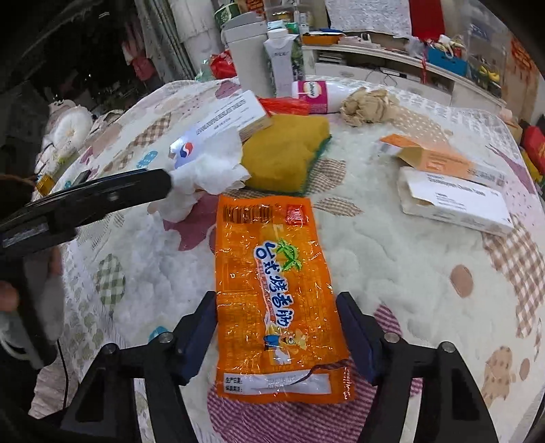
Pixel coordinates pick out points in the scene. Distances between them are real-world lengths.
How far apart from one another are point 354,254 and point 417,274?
0.05m

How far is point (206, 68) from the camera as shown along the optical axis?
5.265ft

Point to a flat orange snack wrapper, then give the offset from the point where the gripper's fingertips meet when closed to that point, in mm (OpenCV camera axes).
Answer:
(276, 292), offset (0, -8, -11)

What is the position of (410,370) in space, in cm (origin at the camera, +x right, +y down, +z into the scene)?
(4.7, 4.4, 5.1)

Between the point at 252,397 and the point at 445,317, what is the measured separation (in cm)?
12.8

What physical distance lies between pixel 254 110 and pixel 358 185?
118 mm

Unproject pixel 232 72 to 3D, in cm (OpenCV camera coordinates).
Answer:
(-39.4, -162.2, 149.6)

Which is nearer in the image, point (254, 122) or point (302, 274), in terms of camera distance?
point (302, 274)

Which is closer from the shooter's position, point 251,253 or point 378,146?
point 251,253

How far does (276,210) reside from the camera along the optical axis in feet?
0.45

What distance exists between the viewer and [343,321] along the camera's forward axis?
9.9 cm

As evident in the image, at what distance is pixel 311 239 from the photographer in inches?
5.33

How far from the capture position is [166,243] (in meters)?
0.17

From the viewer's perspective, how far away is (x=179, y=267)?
155 millimetres

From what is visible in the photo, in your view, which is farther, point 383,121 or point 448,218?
point 383,121

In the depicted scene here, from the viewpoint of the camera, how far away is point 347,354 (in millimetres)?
99

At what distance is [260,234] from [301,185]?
0.06 m

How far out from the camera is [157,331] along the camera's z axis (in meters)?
0.13
